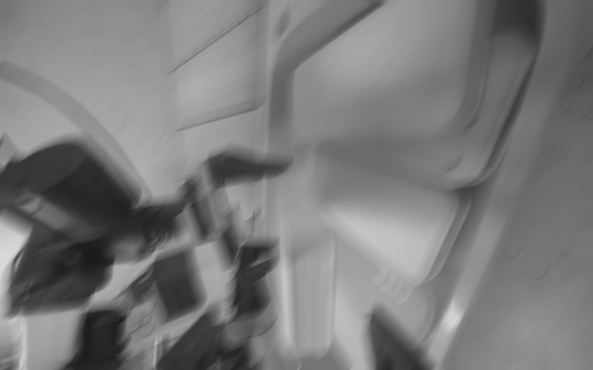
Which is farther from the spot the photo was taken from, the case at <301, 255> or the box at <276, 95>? the box
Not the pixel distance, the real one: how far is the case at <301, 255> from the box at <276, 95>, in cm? roughly 28.9 cm
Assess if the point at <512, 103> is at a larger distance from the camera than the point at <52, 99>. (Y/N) N
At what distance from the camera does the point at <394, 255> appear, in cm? roughly 20.8 cm
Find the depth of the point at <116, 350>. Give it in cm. roughly 32.8 cm
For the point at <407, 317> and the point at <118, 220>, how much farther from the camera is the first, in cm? roughly 3.1 cm
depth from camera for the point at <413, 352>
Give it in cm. roughly 6.8 cm
